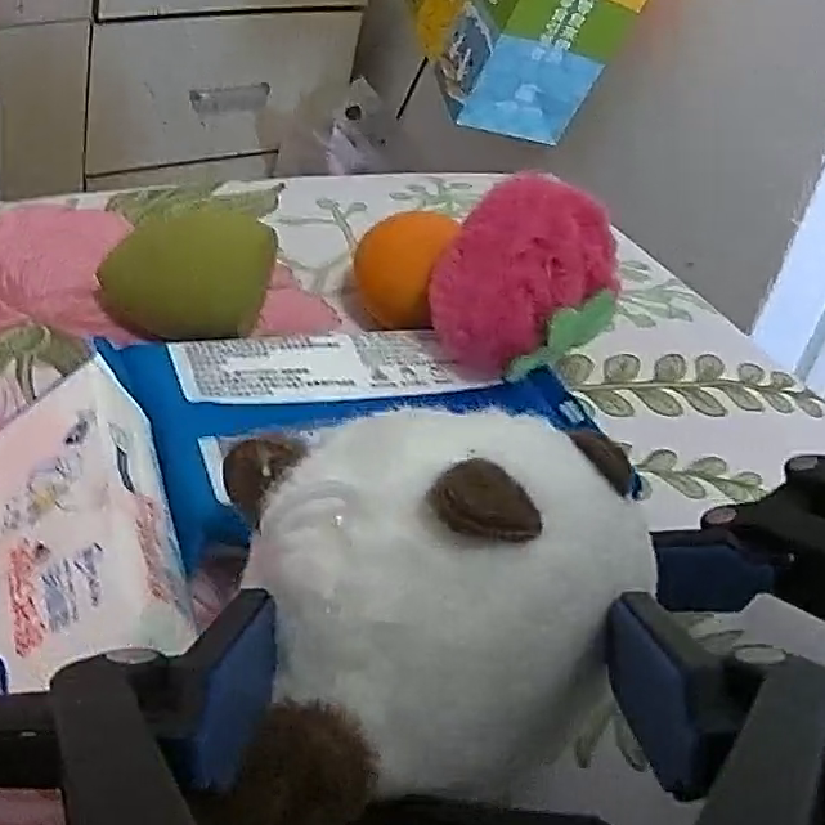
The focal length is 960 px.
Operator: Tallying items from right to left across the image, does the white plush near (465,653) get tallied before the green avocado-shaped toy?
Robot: Yes.
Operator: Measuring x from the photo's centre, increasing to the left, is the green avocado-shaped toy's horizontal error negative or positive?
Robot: Positive.
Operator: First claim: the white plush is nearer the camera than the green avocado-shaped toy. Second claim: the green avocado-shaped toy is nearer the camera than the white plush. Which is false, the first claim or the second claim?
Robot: The second claim.
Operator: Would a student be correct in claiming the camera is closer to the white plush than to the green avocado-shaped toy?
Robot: Yes.
